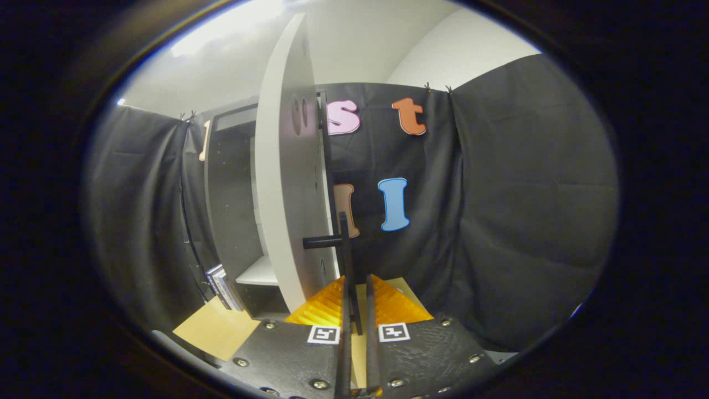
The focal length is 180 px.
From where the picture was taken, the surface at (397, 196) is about 96 centimeters away.
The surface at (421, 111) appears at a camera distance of 93 centimeters.
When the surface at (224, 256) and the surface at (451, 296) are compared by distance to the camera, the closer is the surface at (224, 256).
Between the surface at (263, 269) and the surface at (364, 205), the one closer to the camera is the surface at (263, 269).
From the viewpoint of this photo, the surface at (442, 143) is 97 centimeters away.
